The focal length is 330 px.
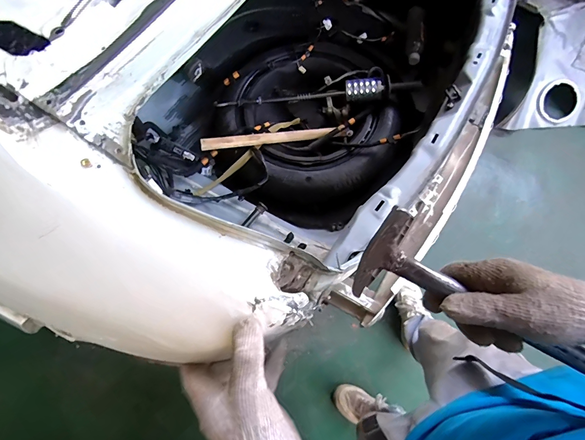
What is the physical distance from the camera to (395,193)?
681mm

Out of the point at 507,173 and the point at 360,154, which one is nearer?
the point at 360,154

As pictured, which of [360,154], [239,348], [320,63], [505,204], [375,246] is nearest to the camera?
[239,348]

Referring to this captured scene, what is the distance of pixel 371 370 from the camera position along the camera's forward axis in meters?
1.23

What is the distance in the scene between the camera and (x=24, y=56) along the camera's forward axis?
34.2cm

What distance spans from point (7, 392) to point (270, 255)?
4.821 feet

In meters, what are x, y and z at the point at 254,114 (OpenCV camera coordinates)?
(-0.119, -0.333, 1.050)

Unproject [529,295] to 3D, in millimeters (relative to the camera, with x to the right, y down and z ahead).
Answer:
(202, 64, 282)

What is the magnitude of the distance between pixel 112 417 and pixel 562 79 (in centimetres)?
229.7

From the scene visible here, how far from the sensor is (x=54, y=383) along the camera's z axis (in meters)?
1.21

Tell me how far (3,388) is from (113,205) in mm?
1406

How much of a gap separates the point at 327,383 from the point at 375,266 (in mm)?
1036

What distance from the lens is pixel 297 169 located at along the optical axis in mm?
927

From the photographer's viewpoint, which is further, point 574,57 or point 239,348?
point 574,57

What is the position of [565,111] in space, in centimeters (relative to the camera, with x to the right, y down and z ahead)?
(122.7, -48.6, 149.3)

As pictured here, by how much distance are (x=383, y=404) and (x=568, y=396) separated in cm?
78.0

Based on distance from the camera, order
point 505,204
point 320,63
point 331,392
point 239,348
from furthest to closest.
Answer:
point 505,204 → point 331,392 → point 320,63 → point 239,348

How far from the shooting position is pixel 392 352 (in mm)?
1231

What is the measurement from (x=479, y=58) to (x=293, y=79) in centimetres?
53.7

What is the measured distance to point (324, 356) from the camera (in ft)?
4.11

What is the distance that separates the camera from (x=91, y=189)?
1.125 feet

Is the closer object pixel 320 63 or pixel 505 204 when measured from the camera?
pixel 320 63

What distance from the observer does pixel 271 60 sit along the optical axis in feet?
3.53
